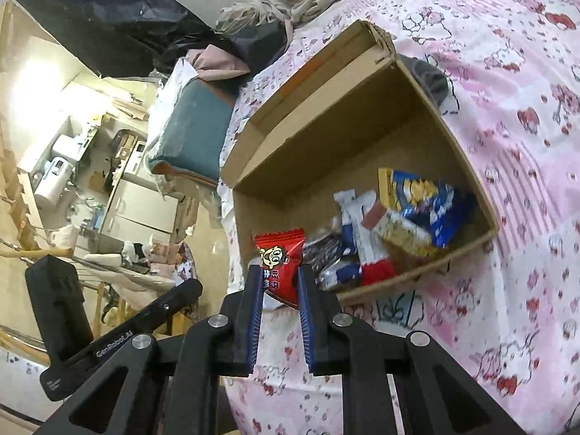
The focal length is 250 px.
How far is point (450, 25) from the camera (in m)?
0.269
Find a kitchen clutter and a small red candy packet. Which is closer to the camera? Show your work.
Kitchen clutter: pixel (99, 216), depth ≈ 212.4 cm
Small red candy packet: pixel (280, 259), depth ≈ 13.1 cm
Depths: 13.1 < 212.4
Closer to the camera: small red candy packet
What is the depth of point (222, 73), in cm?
90.7
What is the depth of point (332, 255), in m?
0.312
